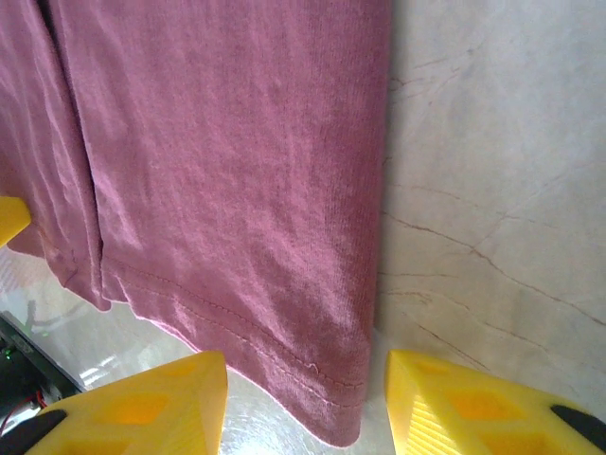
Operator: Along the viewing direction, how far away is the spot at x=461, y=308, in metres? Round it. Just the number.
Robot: 0.08
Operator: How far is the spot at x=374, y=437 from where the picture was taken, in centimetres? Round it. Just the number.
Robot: 11
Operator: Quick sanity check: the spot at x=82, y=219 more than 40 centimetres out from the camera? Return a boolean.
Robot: false
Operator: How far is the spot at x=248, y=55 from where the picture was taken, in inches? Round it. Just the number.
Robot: 3
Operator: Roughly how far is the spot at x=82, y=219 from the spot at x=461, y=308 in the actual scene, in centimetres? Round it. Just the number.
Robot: 16
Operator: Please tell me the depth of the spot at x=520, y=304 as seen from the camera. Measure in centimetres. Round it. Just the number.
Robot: 7
